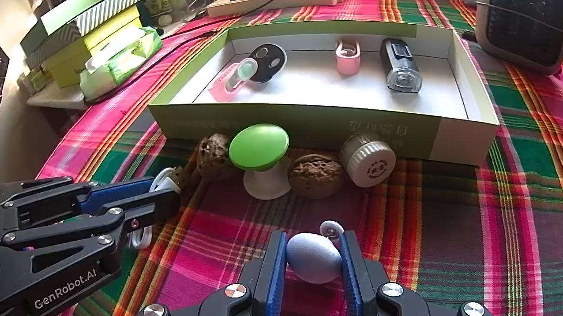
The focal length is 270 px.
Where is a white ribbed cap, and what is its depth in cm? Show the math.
Location: (372, 162)
Opposite edges: (351, 179), (390, 148)
Apparent size = sqrt((390 - 351)**2 + (179 - 148)**2) = 50 px
Actual size ~ 2.6 cm
Depth = focal length * actual size / apparent size = 270 * 2.6 / 50 = 14.0 cm
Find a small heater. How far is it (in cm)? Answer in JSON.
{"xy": [506, 1], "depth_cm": 18.4}
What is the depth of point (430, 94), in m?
0.199
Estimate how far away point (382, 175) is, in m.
0.146
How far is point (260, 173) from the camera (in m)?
0.157
